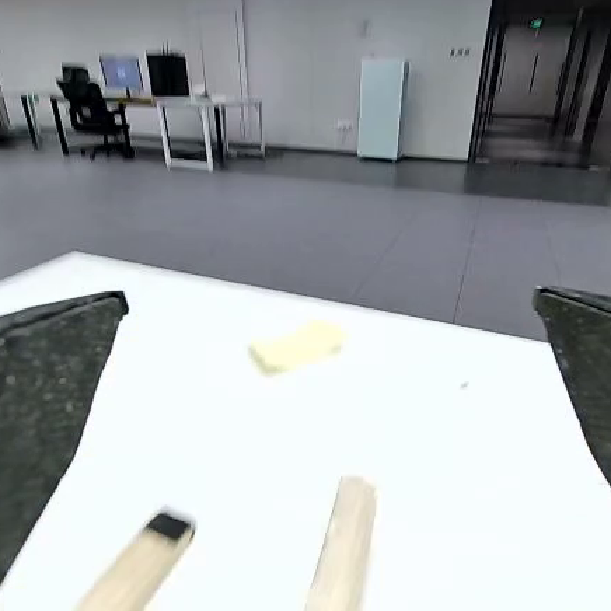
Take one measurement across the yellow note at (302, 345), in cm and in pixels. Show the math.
True span: about 10.8 cm
Endpoints: (251, 362), (343, 332)
Span in the image = sqrt((343 - 251)^2 + (362 - 332)^2) = 97 px
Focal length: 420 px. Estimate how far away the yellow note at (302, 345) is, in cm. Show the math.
Distance = focal length * true span / span in the image = 420 * 10.8 / 97 = 46.8 cm
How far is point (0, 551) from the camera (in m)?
0.060
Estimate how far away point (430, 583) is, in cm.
22.9
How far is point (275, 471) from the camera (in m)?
0.299
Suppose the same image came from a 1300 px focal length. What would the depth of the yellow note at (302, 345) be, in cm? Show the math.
Distance = focal length * true span / span in the image = 1300 * 10.8 / 97 = 144.7 cm
